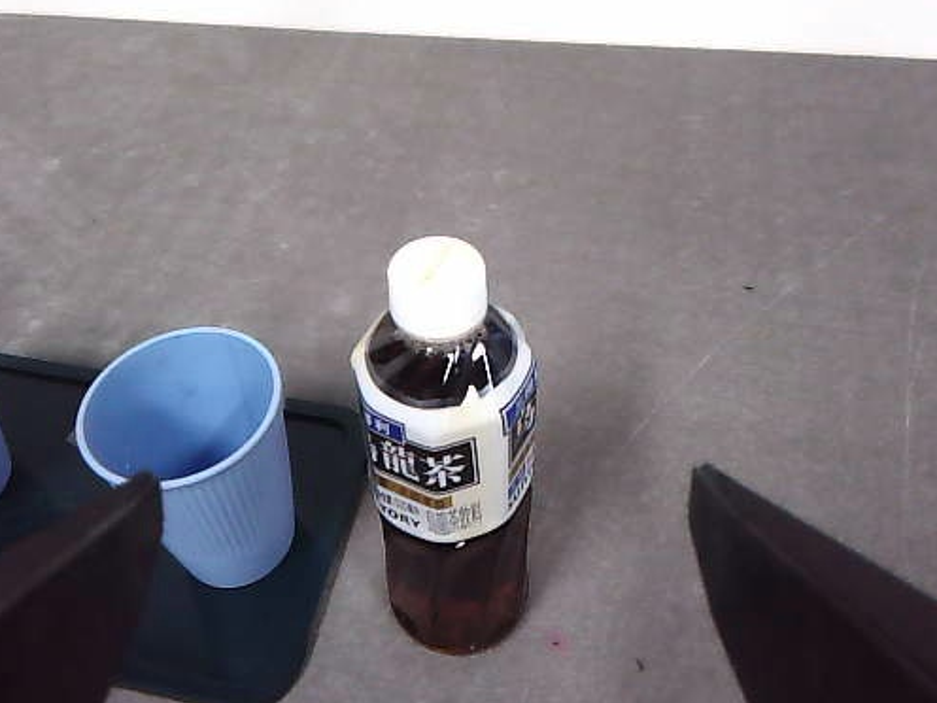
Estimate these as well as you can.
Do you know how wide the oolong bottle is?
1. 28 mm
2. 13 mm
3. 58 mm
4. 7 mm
3
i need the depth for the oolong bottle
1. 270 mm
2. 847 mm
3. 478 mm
1
